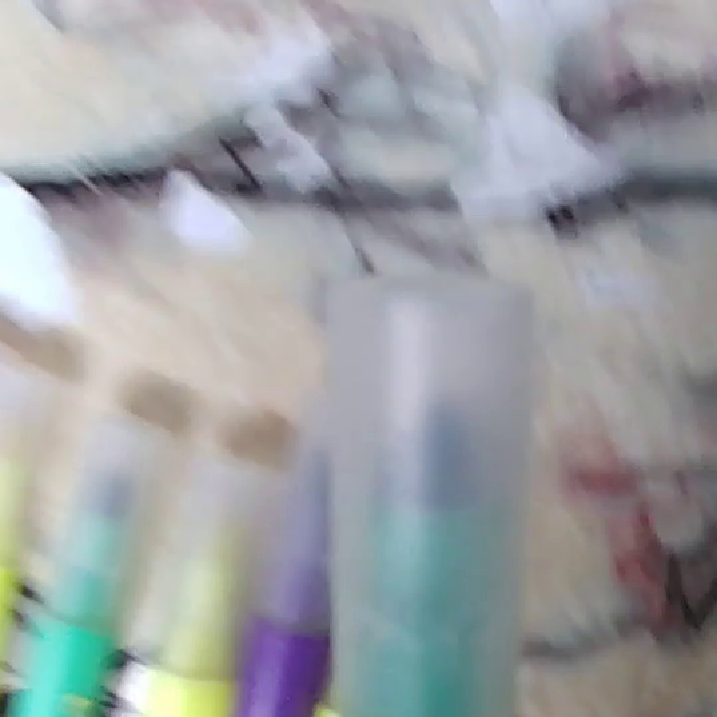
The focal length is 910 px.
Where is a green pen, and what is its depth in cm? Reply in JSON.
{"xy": [58, 714], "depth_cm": 14.5}
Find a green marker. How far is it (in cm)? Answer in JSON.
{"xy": [431, 363], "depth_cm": 6.0}
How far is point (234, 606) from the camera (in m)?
0.142
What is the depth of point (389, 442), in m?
0.061
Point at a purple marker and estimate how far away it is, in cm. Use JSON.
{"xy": [282, 666], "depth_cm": 13.6}
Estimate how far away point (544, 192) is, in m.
0.137
